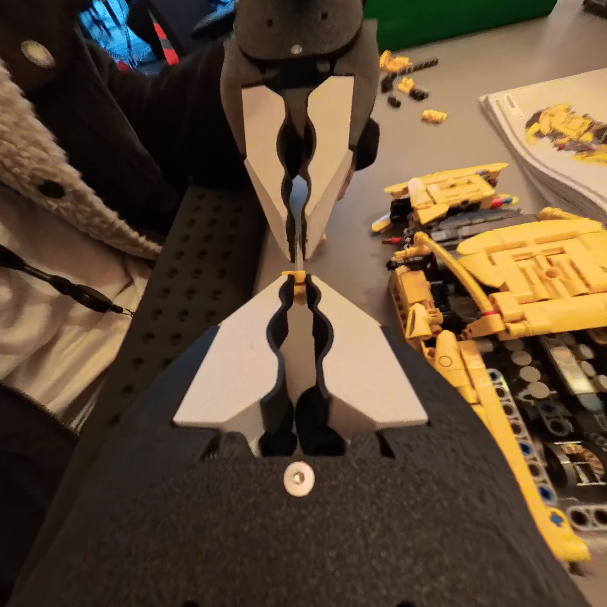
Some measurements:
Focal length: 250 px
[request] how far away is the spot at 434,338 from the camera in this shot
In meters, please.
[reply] Around 0.157m.
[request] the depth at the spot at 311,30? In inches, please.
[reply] It's 5.5in away.
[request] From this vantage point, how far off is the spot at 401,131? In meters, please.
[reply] 0.314m from the camera.
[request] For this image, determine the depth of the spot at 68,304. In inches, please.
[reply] The depth is 9.1in.
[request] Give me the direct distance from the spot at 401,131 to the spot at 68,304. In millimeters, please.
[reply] My estimate is 405mm.
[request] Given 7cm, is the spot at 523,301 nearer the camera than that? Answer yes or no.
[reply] No
